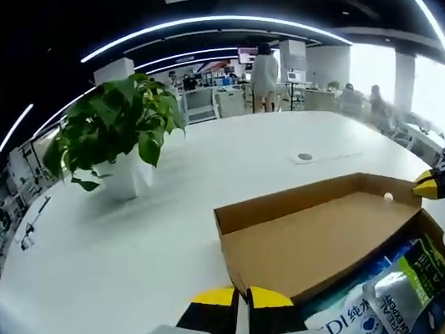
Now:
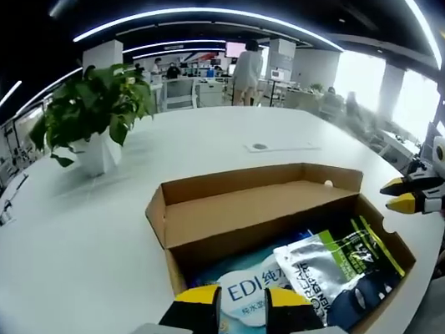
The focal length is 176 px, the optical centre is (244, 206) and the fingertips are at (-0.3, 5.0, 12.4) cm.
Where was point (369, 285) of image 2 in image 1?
[437, 305]
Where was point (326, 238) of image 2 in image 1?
[403, 265]
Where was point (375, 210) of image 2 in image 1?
[436, 226]
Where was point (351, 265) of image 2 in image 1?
[424, 289]
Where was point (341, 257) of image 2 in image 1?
[416, 282]
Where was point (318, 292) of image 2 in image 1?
[400, 322]
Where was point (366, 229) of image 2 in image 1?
[431, 247]
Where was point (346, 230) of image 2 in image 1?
[416, 252]
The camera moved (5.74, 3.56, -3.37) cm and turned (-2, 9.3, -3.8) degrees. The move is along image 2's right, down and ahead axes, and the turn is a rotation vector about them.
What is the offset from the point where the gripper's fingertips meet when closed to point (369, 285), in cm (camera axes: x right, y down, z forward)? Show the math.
Match in image 1: (437, 305)
Lens distortion: too large to triangulate
Depth ≈ 14.8 cm
Right of the camera ≈ 14.3 cm
Down from the camera ≈ 9.0 cm
Offset = (right, down, depth) − fingertips = (14.3, 9.0, 14.8) − (-0.3, 5.0, 12.4) = (14.6, 4.0, 2.4) cm
Between the fingers? no
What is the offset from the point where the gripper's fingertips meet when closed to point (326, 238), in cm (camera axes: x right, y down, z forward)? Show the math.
Match in image 1: (403, 265)
Lens distortion: too large to triangulate
Depth ≈ 19.9 cm
Right of the camera ≈ 10.3 cm
Down from the camera ≈ 4.0 cm
Offset = (right, down, depth) − fingertips = (10.3, 4.0, 19.9) − (-0.3, 5.0, 12.4) = (10.6, -1.0, 7.5) cm
Between the fingers? no
